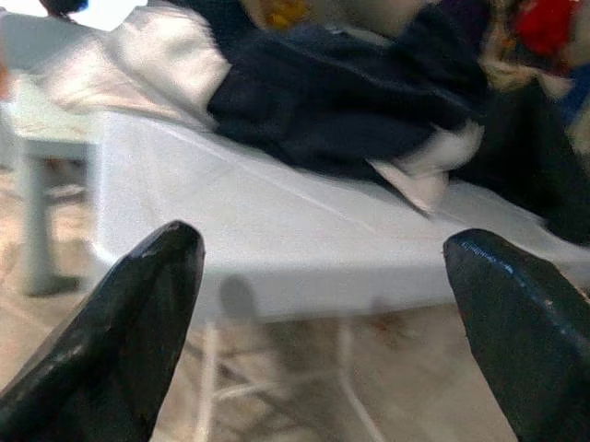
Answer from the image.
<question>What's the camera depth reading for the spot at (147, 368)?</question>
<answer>~6.8 cm</answer>
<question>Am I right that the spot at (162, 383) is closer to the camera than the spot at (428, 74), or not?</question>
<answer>yes</answer>
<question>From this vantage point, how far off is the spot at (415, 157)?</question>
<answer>~33.0 cm</answer>
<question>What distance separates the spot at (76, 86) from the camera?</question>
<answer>~33.5 cm</answer>
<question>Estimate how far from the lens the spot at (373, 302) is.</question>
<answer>~23.8 cm</answer>
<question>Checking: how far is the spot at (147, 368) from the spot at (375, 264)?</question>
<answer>~18.2 cm</answer>
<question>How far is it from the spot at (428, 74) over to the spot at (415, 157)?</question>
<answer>~9.1 cm</answer>
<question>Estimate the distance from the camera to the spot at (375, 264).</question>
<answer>~23.3 cm</answer>
